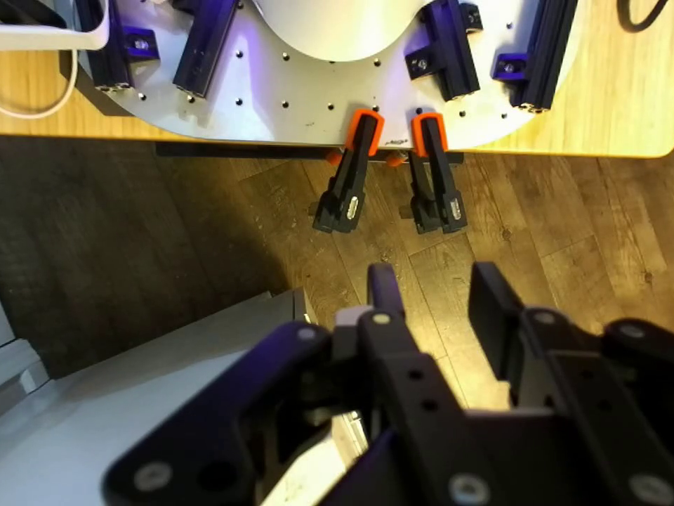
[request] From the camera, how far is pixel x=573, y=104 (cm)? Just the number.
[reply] 42.5
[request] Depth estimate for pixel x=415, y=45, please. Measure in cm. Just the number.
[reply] 36.7
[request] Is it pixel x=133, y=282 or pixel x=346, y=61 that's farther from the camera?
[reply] pixel x=133, y=282
